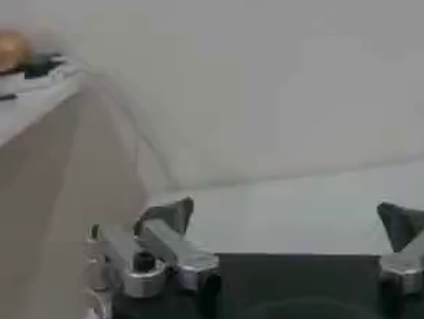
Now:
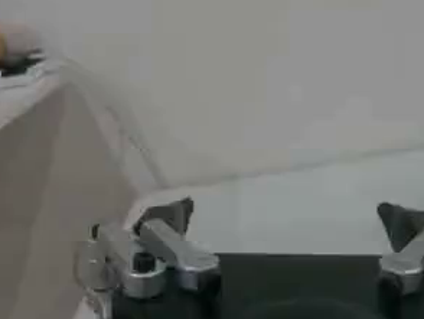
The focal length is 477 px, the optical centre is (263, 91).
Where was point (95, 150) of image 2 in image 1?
[111, 152]
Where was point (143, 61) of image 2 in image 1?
[160, 66]
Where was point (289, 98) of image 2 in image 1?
[301, 106]
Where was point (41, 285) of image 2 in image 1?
[55, 281]
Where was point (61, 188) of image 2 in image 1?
[77, 187]
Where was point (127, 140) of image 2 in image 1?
[142, 143]
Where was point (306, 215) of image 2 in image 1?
[315, 222]
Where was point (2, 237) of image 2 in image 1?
[19, 233]
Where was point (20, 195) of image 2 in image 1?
[38, 193]
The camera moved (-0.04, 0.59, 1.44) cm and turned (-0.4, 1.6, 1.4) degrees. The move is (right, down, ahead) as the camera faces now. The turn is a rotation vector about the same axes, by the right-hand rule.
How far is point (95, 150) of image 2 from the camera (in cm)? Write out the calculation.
In image 1: (111, 152)
Lens distortion: small
With the camera's turn undone = (111, 152) rotated by (0.4, -1.6, -1.4) degrees = (98, 153)
Disparity in x = 98 - 95 = 3 px, too small to triangulate
Depth by eye ≈ 71.5 cm
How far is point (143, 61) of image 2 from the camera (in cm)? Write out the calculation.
In image 1: (160, 66)
Lens distortion: small
With the camera's turn undone = (160, 66) rotated by (0.4, -1.6, -1.4) degrees = (145, 65)
Disparity in y = 65 - 61 = 4 px, too small to triangulate
Depth by eye ≈ 66.8 cm
